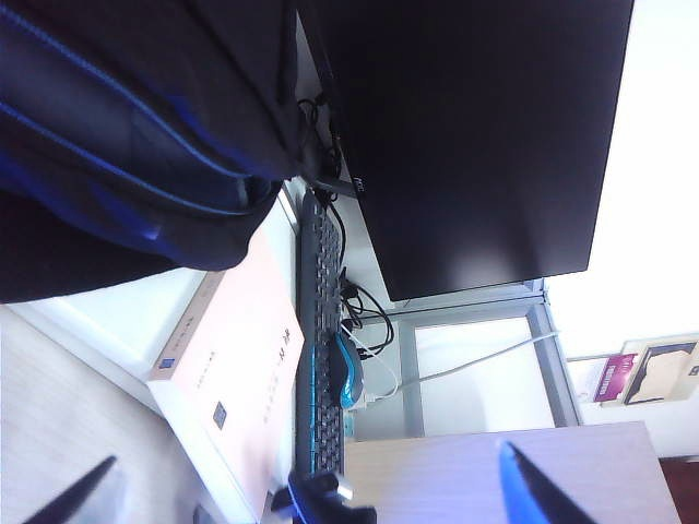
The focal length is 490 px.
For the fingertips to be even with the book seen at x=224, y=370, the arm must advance 8 inches.
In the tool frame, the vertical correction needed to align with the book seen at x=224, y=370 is 6 inches down.
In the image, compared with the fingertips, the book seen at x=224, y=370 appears higher.
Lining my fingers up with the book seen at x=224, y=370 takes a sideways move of 4 inches to the left.
